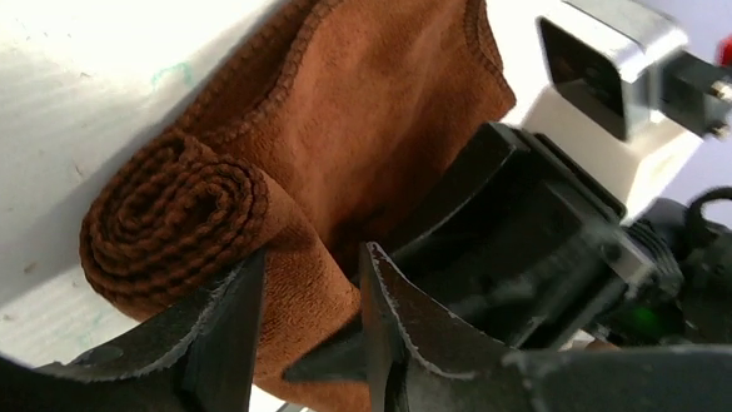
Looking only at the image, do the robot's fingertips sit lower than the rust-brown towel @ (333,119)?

Yes.

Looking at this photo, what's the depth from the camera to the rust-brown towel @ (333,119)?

17.6 centimetres.

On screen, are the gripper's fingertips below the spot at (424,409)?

No.

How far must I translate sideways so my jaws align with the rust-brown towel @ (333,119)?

0.6 centimetres right.

